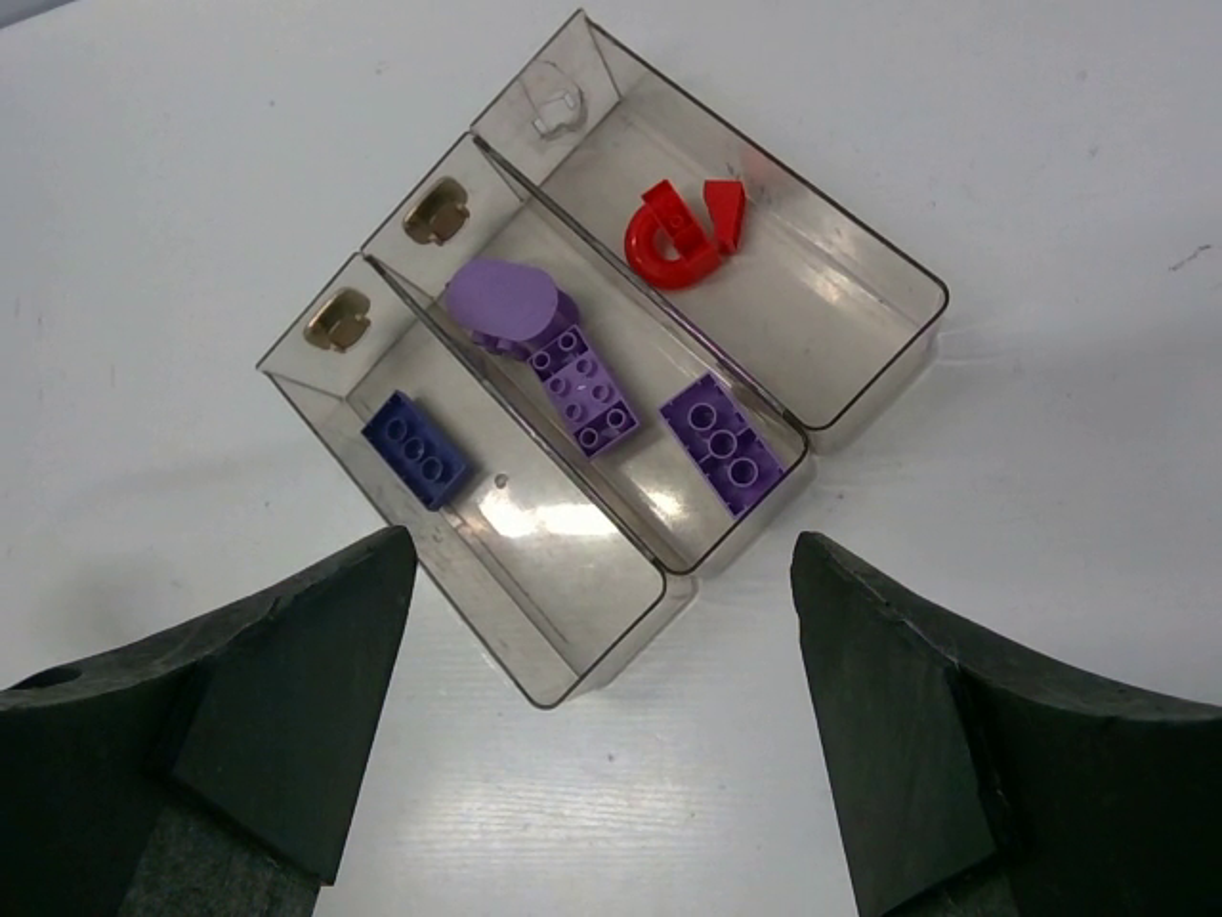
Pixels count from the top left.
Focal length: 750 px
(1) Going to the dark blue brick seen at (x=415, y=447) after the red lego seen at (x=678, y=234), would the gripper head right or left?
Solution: Left.
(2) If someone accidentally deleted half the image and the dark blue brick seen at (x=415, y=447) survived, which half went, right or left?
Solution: Right.
